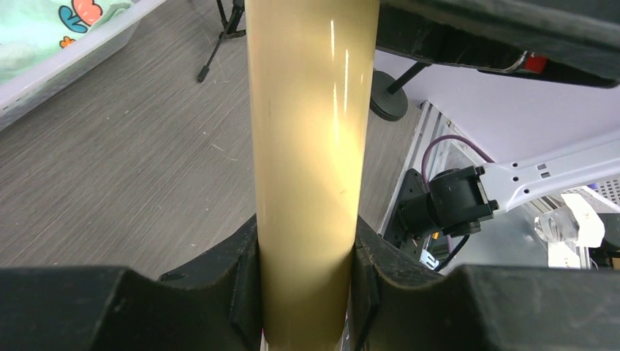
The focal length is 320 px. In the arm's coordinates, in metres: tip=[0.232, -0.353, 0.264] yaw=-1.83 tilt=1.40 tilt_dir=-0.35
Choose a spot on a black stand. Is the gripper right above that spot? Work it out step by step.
Black stand: at (231, 33)
Spot straight below the gripper: (202, 289)
Offset right in the picture ~ -0.024 m, after correcting for the viewing angle (in raw pixels, the point is right of the landing spot)
Offset up in the picture ~ 0.362 m
Picture right, in the arm's axes = (cos(yaw), sin(yaw)) = (cos(-1.83), sin(-1.83)) = (-0.256, -0.967)
Picture up, in the arm's axes = (-sin(yaw), cos(yaw)) = (0.967, -0.256)
Move = offset right * picture right + offset up * picture up = -0.024 * (-0.256, -0.967) + 0.362 * (0.967, -0.256) = (0.356, -0.069) m
Target = tip + move = (0.232, -0.353) + (0.356, -0.069) = (0.588, -0.422) m
Length of the move = sqrt(0.356**2 + (-0.069)**2) = 0.363 m
Lined up (within 0.02 m)? 0.363 >= 0.02, so no
